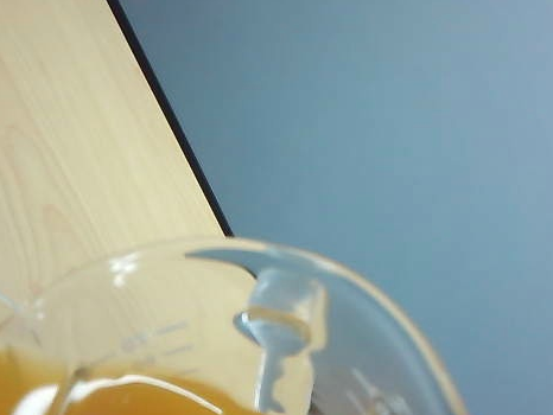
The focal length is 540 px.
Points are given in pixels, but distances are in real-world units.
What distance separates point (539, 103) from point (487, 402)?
34.87 inches

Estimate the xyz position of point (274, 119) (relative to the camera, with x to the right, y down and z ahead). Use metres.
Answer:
(-0.005, -0.276, 1.681)

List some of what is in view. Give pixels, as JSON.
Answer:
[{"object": "measuring cup", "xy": [292, 312]}]

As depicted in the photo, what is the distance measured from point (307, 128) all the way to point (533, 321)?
84.3cm

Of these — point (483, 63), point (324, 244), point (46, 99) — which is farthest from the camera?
point (324, 244)

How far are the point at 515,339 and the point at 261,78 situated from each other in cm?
106.7

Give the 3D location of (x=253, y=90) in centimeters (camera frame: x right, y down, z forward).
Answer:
(-7.2, -36.7, 168.9)

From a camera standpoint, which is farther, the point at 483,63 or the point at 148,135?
the point at 483,63

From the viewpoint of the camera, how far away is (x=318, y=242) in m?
1.730

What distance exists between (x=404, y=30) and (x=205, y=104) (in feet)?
2.258

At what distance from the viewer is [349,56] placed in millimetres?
1516

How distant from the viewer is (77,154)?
0.449 metres

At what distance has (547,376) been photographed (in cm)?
151.0

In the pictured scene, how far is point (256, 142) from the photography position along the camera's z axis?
1.733 metres

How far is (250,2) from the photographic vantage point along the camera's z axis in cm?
161.6

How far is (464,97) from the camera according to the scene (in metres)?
1.406

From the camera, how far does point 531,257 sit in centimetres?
144.8

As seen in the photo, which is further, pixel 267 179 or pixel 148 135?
pixel 267 179
